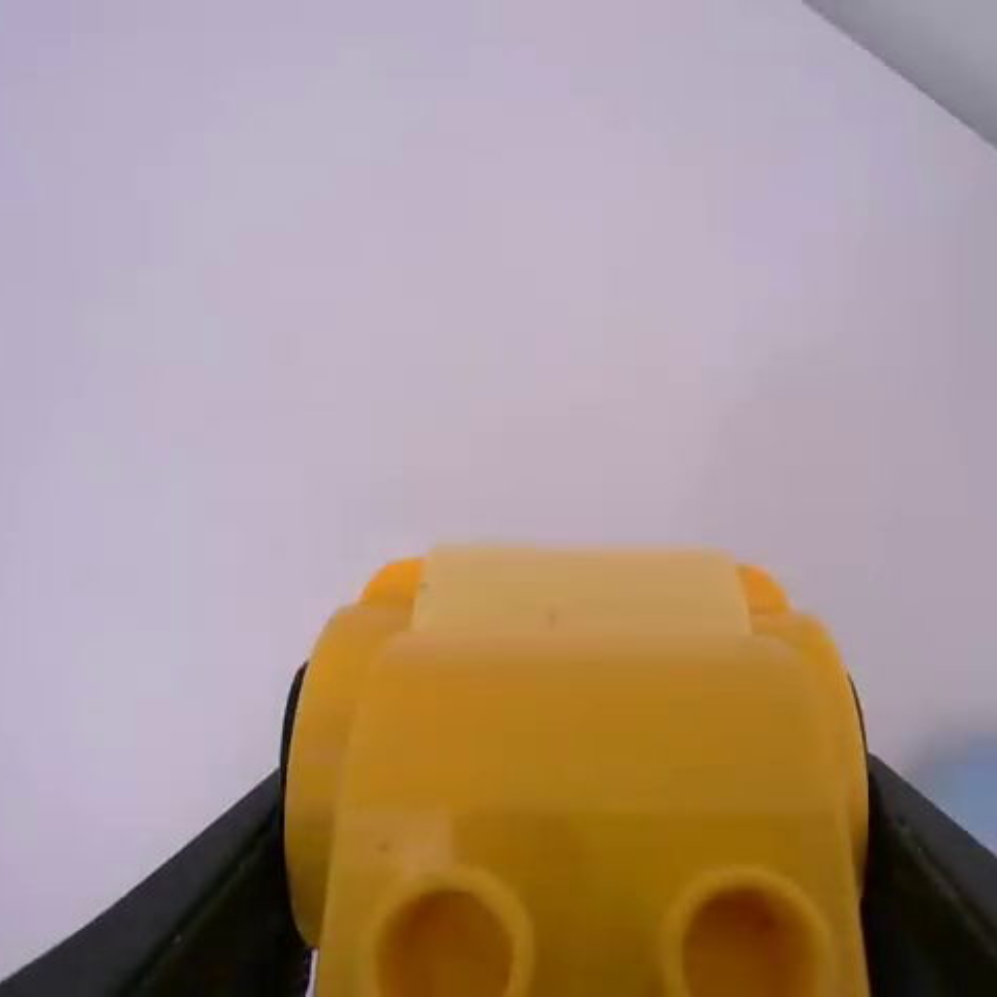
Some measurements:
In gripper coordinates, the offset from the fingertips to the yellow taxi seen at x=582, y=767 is 0.0 centimetres to the right, 2.5 centimetres up and 2.0 centimetres back.
